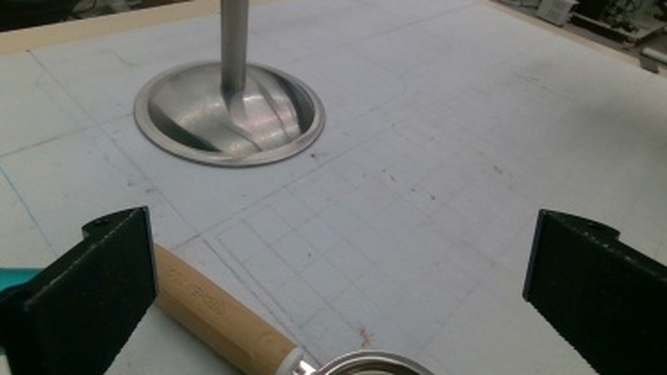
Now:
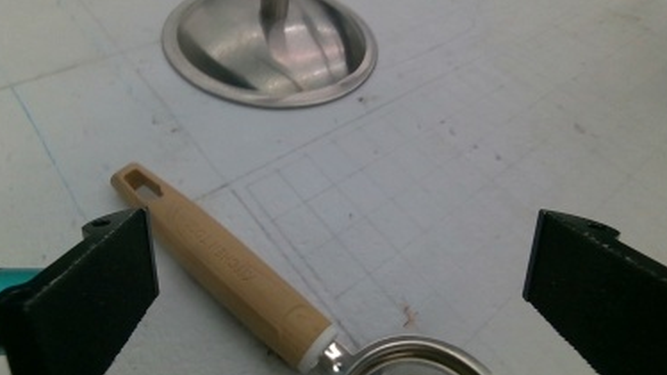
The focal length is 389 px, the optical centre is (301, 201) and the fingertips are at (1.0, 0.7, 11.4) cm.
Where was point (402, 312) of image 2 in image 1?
[359, 334]
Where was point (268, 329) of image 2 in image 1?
[241, 355]
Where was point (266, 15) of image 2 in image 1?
[226, 88]
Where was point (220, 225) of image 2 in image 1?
[194, 270]
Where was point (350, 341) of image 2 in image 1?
[315, 363]
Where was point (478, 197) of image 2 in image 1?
[418, 232]
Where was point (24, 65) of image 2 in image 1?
[5, 140]
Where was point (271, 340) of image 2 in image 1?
[245, 364]
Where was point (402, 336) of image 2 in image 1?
[360, 352]
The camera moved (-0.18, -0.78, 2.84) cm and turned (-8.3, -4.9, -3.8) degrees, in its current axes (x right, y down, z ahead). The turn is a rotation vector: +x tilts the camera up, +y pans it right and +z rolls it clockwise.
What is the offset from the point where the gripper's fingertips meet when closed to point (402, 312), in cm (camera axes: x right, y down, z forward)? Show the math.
Same point in image 1: (359, 334)
Lens distortion: small
With the camera's turn undone = (359, 334) rotated by (8.3, 4.9, 3.8) degrees = (384, 280)
Shift in y = 280 − 312 = -32 px
Pixels from centre = 280 − 201 = 79 px
Depth = (focal length × move down − pixels from centre × move ahead) ÷ shift = (389 × (-0.78) − 79 × 2.84) ÷ (-32) = (-303.42 − 224.36) ÷ (-32) = -527.78 ÷ (-32) = 16.5 cm
Right of the camera = (x − centre x) × depth ÷ focal length = (402 − 301) × 16.5 ÷ 389 = 4.3 cm
Down from the camera = (y − centre y) × depth ÷ focal length = (312 − 201) × 16.5 ÷ 389 = 4.7 cm
Offset = (right, down, depth) − fingertips = (4.3, 4.7, 16.5) − (1.0, 0.7, 11.4) = (3.3, 4.0, 5.1) cm
If I closed now, would that point be between the fingertips? no
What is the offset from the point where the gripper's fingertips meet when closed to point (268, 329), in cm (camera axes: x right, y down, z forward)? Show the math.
Same point in image 1: (241, 355)
Lens distortion: small
With the camera's turn undone = (241, 355) rotated by (8.3, 4.9, 3.8) degrees = (269, 289)
Shift in y = 289 − 329 = -40 px
Pixels from centre = 289 − 201 = 88 px
Depth = (focal length × move down − pixels from centre × move ahead) ÷ shift = (389 × (-0.78) − 88 × 2.84) ÷ (-40) = (-303.42 − 249.92) ÷ (-40) = -553.34 ÷ (-40) = 13.8 cm
Right of the camera = (x − centre x) × depth ÷ focal length = (268 − 301) × 13.8 ÷ 389 = -1.2 cm
Down from the camera = (y − centre y) × depth ÷ focal length = (329 − 201) × 13.8 ÷ 389 = 4.5 cm
Offset = (right, down, depth) − fingertips = (-1.2, 4.5, 13.8) − (1.0, 0.7, 11.4) = (-2.2, 3.8, 2.4) cm
If I closed now, would that point be between the fingertips? no
